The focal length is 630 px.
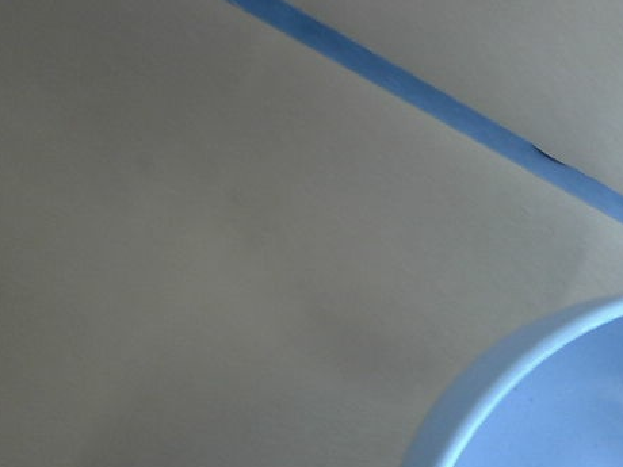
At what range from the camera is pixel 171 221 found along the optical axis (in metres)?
0.231

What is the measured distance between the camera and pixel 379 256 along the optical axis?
9.49 inches

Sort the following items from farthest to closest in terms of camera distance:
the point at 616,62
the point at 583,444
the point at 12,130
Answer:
the point at 616,62 → the point at 12,130 → the point at 583,444

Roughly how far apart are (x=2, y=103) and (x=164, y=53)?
5.8 centimetres

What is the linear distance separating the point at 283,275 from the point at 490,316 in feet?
0.278

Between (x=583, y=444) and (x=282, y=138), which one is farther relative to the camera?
(x=282, y=138)

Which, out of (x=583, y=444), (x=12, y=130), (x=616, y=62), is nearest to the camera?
(x=583, y=444)

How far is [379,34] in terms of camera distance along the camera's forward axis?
0.230 m

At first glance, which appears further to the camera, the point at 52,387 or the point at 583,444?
the point at 52,387

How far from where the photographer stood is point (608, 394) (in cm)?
19.8

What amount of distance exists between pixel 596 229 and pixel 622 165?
2.7cm

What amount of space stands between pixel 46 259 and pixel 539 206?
186mm

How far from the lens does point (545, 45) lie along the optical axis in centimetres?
23.7

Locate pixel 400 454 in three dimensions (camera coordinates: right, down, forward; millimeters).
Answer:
(36, 88, 253)

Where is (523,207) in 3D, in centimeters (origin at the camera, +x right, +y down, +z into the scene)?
(8.4, -1.0, 24.5)

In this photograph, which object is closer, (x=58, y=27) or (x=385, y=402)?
(x=58, y=27)

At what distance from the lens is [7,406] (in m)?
0.233

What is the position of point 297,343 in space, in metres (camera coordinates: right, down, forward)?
(-0.005, 0.042, 0.242)

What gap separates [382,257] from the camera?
0.241m

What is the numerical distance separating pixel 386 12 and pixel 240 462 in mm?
179

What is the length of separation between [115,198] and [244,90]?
0.060 metres

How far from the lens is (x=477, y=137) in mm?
239

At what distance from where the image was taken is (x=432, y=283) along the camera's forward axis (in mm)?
245
